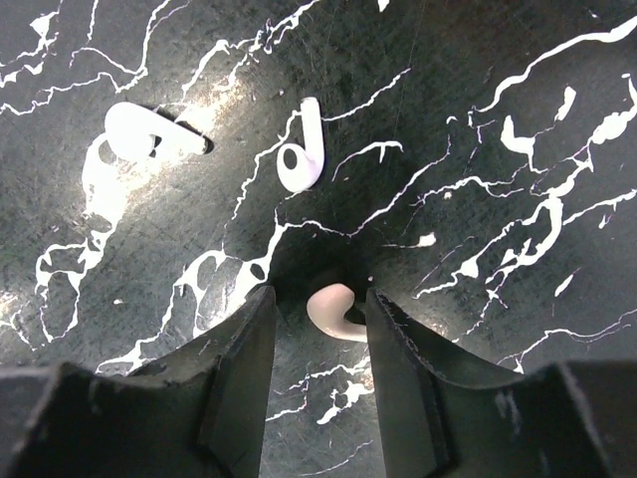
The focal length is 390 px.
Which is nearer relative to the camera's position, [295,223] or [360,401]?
[295,223]

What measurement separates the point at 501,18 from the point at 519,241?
79 millimetres

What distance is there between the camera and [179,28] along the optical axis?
12.9 cm

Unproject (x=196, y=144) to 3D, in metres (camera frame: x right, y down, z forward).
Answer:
(-0.044, -0.034, 0.135)

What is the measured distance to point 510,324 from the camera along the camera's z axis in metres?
0.16

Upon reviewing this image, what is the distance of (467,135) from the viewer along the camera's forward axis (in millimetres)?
140

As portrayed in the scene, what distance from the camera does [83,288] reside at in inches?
5.97

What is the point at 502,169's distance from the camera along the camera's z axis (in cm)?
14.3

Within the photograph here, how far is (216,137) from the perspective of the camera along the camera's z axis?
0.453 ft

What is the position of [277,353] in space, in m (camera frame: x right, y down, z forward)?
(-0.019, 0.045, 0.160)

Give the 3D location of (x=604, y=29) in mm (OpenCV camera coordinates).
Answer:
(96, -73, 131)

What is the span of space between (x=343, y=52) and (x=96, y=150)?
0.09 m

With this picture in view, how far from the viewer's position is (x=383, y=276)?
152mm

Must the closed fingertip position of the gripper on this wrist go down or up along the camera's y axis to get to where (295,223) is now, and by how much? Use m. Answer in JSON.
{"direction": "up", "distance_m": 0.027}

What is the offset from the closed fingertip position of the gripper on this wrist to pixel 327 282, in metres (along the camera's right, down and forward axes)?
(0.004, -0.004, 0.003)

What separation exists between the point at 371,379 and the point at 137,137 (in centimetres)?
13.0

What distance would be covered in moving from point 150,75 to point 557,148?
0.15 metres

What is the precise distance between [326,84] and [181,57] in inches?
1.97

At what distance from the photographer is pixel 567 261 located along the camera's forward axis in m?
0.15

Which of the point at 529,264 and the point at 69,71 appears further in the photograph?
the point at 529,264

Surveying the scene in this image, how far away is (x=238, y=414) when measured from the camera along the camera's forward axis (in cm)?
8.6

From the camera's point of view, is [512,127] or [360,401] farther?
[360,401]

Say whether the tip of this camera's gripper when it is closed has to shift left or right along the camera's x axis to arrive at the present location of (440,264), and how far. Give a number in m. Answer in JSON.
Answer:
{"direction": "right", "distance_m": 0.048}

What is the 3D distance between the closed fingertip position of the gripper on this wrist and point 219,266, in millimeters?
39

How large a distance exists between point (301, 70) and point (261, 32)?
0.02 metres
